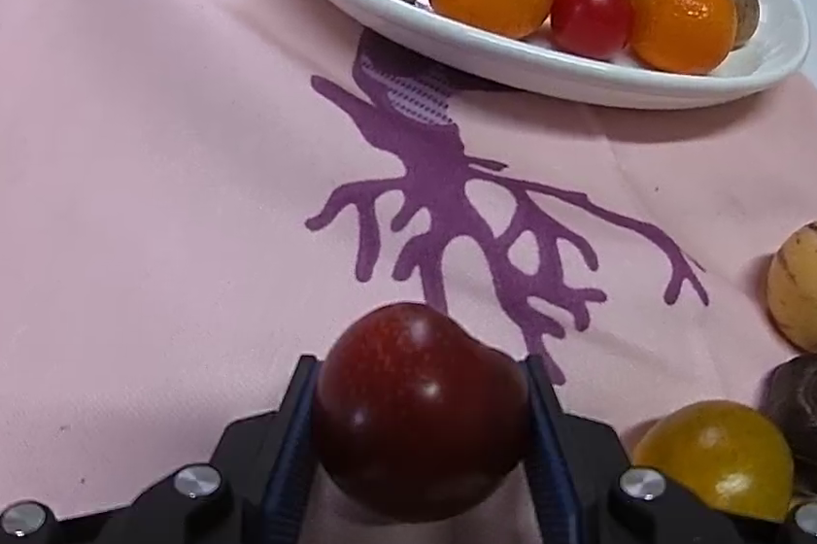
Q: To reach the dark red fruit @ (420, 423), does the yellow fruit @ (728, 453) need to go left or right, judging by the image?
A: left
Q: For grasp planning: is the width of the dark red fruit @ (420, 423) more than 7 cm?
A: Nope.
